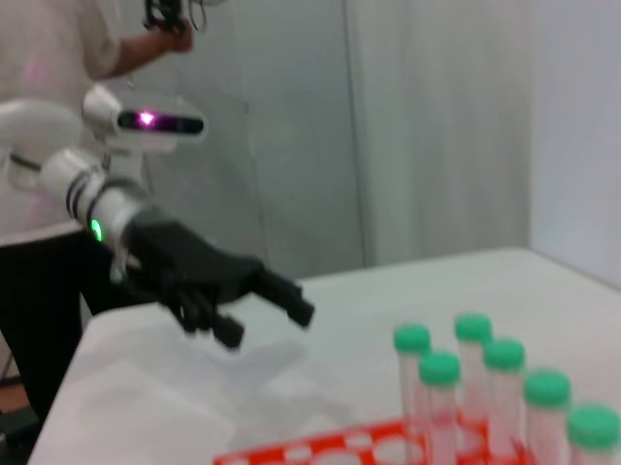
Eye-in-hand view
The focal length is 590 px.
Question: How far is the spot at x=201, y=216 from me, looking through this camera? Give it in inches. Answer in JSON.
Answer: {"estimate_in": 81.3}

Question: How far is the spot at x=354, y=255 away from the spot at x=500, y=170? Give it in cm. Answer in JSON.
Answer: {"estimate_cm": 102.6}

